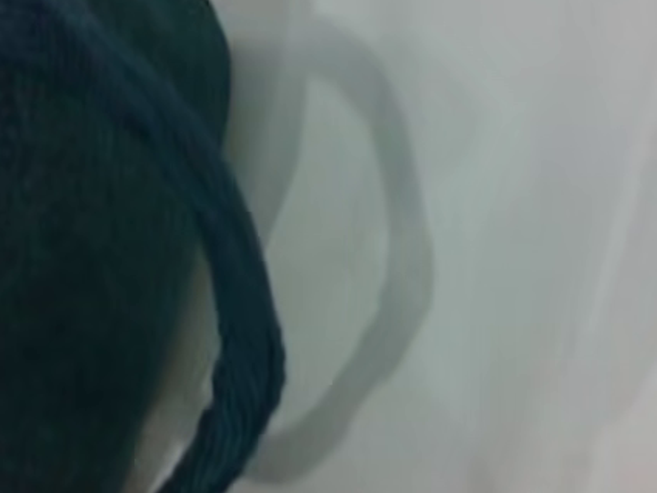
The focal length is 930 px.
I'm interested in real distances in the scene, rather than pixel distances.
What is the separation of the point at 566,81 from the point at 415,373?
0.086 metres

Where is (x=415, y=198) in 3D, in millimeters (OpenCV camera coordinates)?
(24, -13, 258)

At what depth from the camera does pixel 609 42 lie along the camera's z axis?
245 mm

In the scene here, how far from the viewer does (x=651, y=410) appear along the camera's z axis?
0.217m

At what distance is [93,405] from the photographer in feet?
0.777

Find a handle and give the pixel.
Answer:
(232,380)

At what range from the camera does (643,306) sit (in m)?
0.223

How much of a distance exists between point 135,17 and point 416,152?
0.274 feet

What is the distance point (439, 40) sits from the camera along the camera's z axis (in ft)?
0.875

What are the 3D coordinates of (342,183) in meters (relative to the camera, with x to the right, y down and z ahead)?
(0.004, -0.018, 0.269)

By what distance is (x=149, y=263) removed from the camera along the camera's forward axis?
0.236 m

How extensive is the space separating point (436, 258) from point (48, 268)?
10.1 centimetres

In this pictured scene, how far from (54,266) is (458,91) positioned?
0.120 m

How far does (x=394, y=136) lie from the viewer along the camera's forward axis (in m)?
0.266

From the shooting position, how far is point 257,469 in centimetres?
25.8
